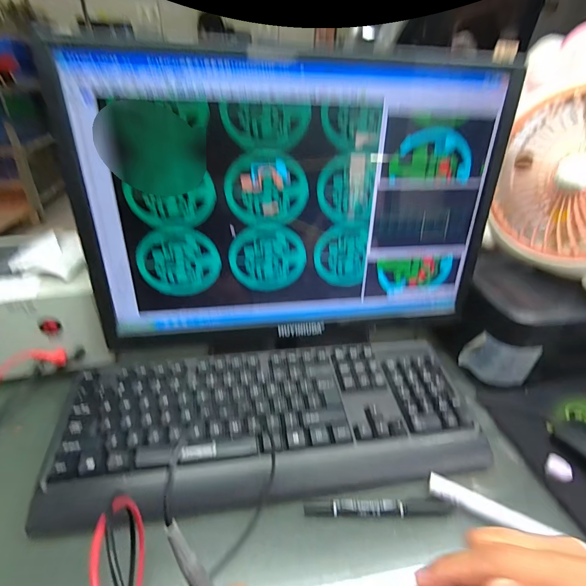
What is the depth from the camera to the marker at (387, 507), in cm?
31.6
